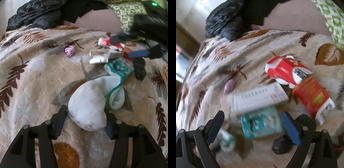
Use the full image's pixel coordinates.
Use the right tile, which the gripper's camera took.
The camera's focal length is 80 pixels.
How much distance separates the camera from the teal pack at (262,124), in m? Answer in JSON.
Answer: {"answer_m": 0.132}
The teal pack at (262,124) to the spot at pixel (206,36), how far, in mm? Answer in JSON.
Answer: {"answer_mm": 757}
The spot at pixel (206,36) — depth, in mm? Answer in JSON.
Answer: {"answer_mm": 481}
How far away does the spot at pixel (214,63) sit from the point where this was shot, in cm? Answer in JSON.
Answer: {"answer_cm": 33.7}
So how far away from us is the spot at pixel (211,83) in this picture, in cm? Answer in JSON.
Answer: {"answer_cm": 25.7}
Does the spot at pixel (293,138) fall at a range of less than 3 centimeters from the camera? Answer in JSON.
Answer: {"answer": false}
